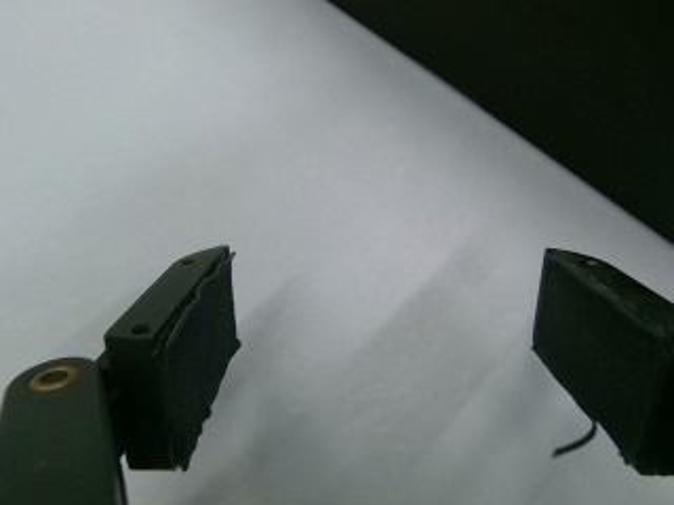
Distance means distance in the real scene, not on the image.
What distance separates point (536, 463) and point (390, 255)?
6.3 centimetres

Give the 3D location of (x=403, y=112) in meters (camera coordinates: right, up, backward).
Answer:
(0.022, 0.046, -0.150)

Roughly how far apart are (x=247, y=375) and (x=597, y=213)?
0.365ft

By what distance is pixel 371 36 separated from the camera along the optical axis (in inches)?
6.47

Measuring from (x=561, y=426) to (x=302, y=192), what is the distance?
0.305ft

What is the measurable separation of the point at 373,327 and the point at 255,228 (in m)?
0.044

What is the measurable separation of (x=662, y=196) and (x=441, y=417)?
0.280 feet

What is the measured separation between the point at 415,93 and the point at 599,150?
0.060 m

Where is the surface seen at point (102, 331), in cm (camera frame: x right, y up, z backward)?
(-6.1, -2.0, -11.8)

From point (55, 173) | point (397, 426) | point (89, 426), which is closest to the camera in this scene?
point (89, 426)

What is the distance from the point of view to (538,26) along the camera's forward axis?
0.383 ft

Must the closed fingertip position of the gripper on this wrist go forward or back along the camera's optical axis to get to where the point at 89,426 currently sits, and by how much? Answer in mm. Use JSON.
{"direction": "back", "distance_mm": 59}

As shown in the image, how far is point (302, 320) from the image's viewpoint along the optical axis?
0.121 meters

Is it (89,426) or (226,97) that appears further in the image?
(226,97)

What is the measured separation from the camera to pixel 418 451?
10.8 cm

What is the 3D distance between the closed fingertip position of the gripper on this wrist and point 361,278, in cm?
1.5

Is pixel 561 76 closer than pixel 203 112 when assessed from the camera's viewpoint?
Yes

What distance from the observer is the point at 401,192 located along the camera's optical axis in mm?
138

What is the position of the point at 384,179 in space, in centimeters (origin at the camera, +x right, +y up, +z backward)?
(1.5, 2.2, -13.9)

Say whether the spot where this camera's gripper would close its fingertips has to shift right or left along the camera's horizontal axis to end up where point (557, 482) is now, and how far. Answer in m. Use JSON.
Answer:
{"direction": "right", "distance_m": 0.039}

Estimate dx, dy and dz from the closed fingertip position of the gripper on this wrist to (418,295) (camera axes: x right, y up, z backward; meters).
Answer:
(0.010, -0.005, -0.012)

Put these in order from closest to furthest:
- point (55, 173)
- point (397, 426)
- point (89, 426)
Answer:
point (89, 426), point (397, 426), point (55, 173)

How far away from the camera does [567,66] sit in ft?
0.388

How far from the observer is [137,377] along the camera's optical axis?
0.064 meters

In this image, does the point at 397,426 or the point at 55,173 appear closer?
the point at 397,426

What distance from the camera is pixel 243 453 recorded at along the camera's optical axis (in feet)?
0.351

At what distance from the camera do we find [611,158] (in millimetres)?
126
